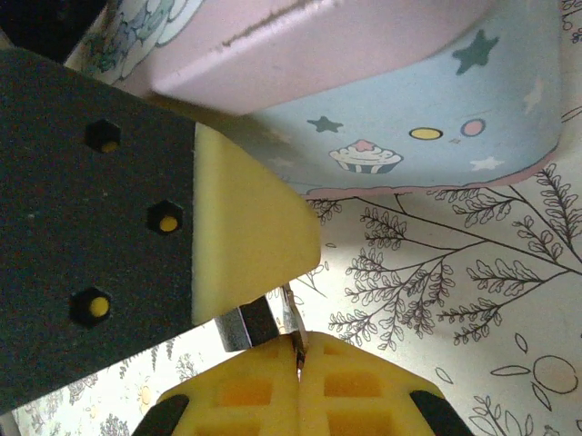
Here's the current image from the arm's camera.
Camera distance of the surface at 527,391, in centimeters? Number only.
9.1

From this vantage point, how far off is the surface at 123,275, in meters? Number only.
0.054

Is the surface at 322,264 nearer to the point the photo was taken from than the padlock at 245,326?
No.

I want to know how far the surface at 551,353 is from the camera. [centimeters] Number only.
8.9

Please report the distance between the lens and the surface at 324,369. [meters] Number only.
0.071

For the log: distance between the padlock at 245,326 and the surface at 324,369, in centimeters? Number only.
2.0

